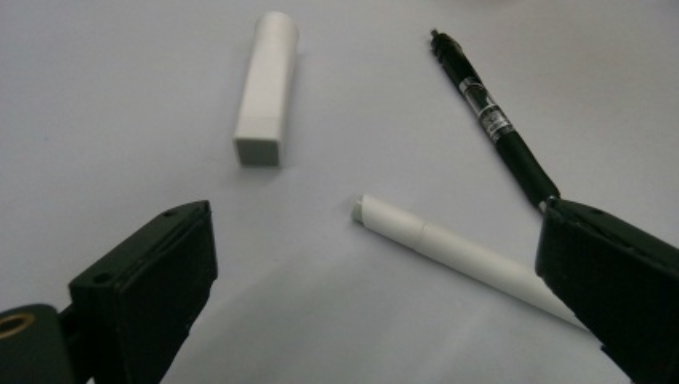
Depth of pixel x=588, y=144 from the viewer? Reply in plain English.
Close to 18.6 centimeters.
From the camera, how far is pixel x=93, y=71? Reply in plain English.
That's 18.2 centimeters.
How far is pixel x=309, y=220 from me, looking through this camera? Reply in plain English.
That's 14.4 centimeters.
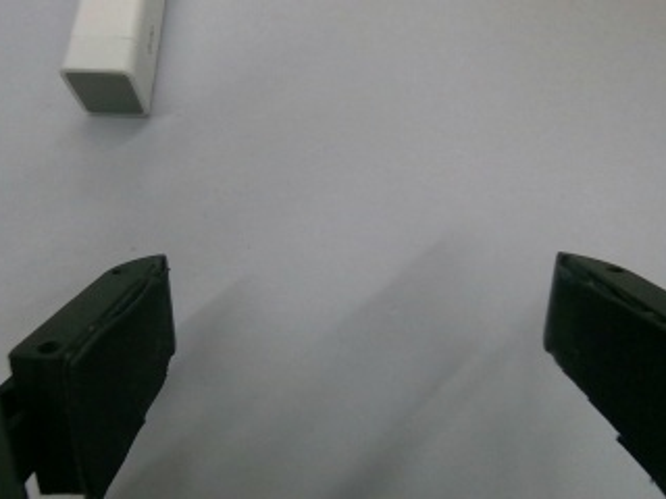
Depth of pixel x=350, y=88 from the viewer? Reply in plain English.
Close to 14.9 centimeters.
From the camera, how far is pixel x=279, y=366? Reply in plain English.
That's 11.3 centimeters.
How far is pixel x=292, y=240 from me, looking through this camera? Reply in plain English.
That's 12.6 centimeters.
